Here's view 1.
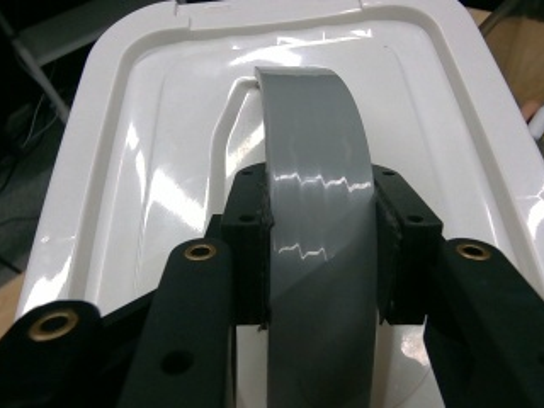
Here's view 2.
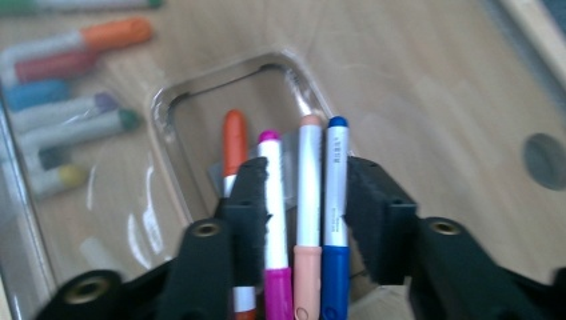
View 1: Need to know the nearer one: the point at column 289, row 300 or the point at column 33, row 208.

the point at column 289, row 300

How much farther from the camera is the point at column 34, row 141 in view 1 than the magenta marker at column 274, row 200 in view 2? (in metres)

1.544 m

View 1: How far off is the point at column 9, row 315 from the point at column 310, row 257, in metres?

roughly 0.347 m

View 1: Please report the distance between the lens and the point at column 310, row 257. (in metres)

roughly 0.091 m

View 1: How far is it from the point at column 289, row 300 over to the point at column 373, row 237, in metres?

roughly 0.026 m

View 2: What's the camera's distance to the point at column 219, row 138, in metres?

roughly 0.212 m

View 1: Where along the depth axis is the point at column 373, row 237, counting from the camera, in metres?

roughly 0.093 m

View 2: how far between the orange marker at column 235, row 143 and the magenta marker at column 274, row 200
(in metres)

roughly 0.046 m

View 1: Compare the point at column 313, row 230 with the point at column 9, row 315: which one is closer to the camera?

the point at column 313, row 230

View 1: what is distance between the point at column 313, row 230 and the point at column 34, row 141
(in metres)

roughly 1.988 m

